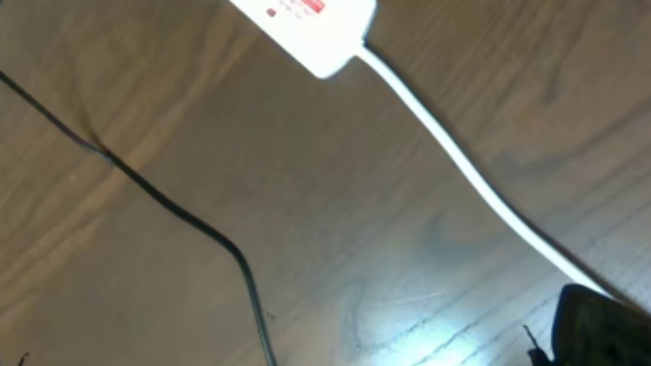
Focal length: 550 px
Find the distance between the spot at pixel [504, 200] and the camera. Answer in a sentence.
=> That's 39.0 centimeters.
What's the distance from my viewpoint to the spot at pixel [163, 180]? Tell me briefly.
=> Estimated at 42.8 centimeters.
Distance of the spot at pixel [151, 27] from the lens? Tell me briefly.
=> Roughly 41.0 centimeters from the viewpoint.
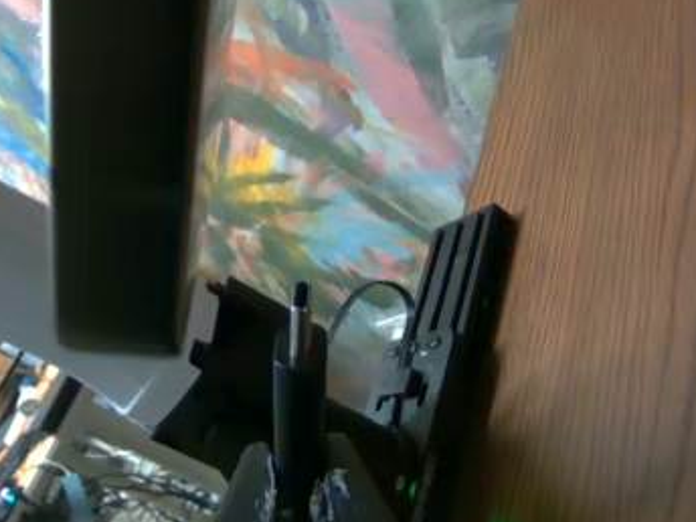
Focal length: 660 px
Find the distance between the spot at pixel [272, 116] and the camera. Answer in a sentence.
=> That's 104.8 centimeters.
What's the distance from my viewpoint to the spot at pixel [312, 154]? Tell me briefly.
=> Estimated at 109.6 centimeters.
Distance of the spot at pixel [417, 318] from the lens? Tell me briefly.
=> Roughly 45.7 centimeters from the viewpoint.
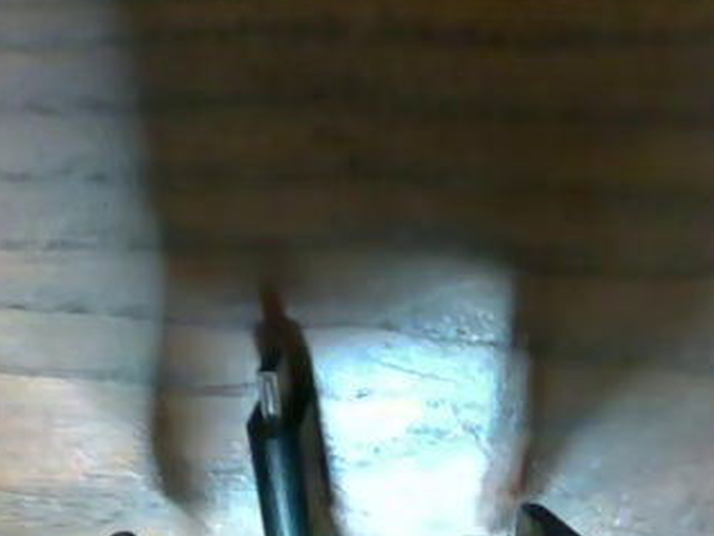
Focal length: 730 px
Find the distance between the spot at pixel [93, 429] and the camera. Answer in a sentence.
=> That's 9.7 centimeters.
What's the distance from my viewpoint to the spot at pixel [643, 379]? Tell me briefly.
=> Estimated at 8.9 centimeters.
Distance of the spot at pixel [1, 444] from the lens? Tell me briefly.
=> Roughly 9.9 centimeters from the viewpoint.
